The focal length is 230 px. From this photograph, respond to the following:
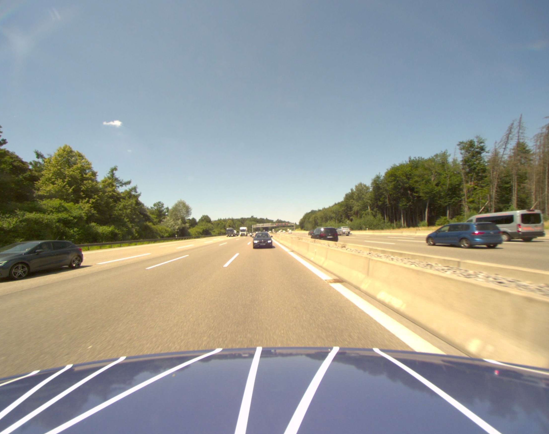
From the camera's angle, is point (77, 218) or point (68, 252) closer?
point (68, 252)

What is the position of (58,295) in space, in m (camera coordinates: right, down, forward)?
(-6.29, 2.28, 5.99)

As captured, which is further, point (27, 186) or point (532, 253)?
point (27, 186)

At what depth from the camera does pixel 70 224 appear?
2788cm

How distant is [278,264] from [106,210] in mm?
40222

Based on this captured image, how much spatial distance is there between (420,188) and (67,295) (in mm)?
93770

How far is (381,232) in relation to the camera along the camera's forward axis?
48194 millimetres

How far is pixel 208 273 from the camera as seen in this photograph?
9015 mm

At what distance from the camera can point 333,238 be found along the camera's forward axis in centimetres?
1833

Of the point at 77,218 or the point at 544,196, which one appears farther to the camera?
the point at 544,196

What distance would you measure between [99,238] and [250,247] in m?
25.0

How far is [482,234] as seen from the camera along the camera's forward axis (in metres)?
13.8

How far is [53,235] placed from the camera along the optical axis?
25194mm

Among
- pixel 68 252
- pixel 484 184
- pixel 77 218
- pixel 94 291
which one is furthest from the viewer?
pixel 484 184

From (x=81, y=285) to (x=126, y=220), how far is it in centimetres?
4044

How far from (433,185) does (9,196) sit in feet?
312

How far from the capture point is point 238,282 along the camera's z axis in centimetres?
735

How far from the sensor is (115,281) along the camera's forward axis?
769 cm

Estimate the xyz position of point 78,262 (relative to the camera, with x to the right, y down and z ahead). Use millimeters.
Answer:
(-9793, 2294, 10487)

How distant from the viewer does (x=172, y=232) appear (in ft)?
195

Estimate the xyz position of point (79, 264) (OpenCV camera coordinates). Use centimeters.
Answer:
(-974, 237, 1044)

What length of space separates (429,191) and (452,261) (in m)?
75.1

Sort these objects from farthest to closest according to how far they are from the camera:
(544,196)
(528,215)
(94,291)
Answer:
(544,196), (528,215), (94,291)
